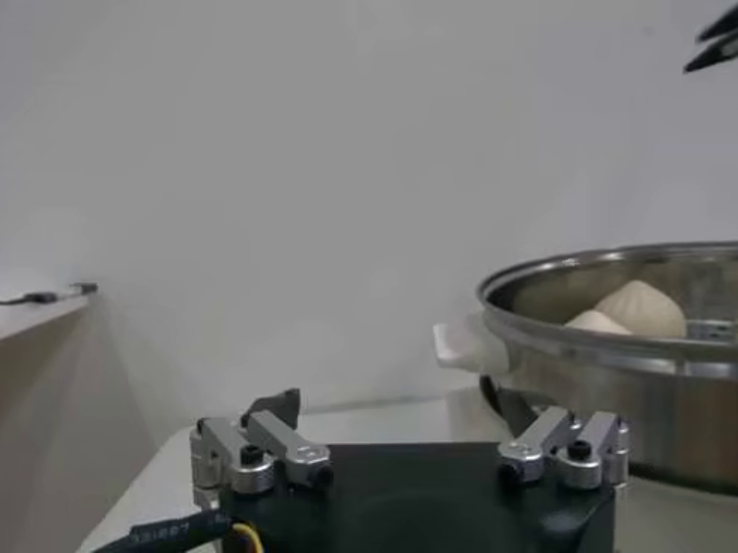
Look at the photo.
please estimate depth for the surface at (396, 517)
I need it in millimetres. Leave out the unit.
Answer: 132
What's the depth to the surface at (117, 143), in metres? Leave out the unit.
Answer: 0.63
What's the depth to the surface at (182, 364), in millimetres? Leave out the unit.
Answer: 686
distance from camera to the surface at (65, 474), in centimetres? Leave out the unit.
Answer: 72
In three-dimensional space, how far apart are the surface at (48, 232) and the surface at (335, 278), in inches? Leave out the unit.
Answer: 15
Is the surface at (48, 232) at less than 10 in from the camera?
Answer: no
